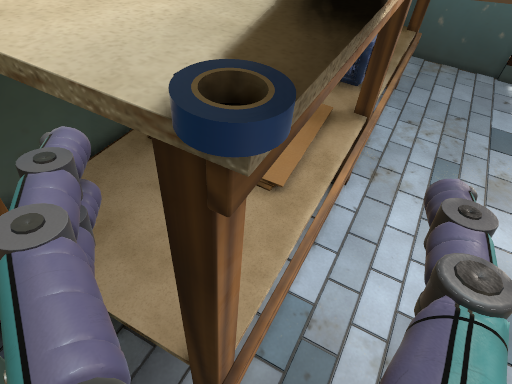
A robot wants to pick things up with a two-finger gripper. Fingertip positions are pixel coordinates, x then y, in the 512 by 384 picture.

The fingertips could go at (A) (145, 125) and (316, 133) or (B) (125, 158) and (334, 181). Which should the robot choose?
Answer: A

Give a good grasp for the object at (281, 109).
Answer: [[151, 108], [312, 115]]

